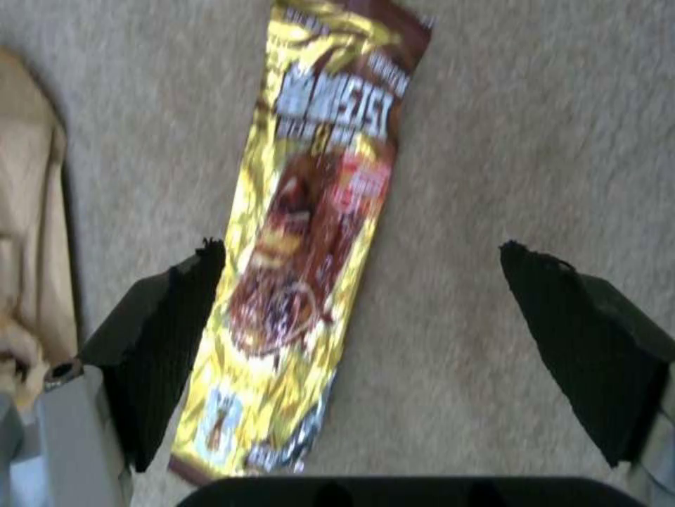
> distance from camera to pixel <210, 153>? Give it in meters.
Roughly 0.200 meters.
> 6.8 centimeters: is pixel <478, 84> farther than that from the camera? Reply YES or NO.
YES
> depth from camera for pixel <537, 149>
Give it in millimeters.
Estimated at 156 millimeters.
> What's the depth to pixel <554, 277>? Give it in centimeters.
Maybe 9.9 centimeters.
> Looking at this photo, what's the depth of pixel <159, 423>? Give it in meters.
The camera is 0.084 meters from pixel <159, 423>.
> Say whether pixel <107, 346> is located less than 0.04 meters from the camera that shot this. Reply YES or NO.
NO
